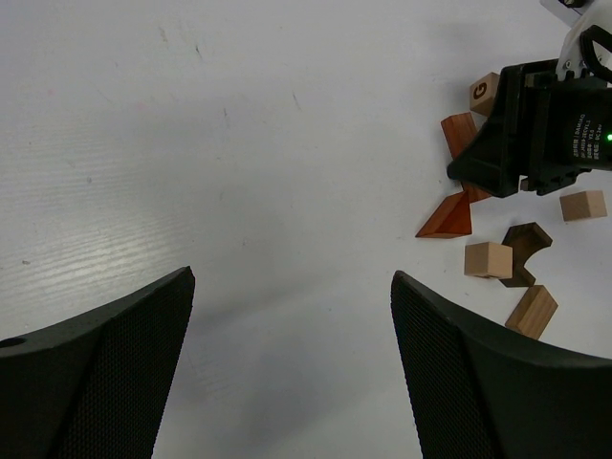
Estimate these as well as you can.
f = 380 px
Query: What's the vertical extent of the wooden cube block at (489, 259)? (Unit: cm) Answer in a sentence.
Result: Its top is 3.0 cm up.
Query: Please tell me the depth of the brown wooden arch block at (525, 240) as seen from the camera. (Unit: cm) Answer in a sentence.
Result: It's 37.5 cm away.
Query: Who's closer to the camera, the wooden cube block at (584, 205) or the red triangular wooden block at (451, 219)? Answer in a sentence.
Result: The red triangular wooden block is closest.
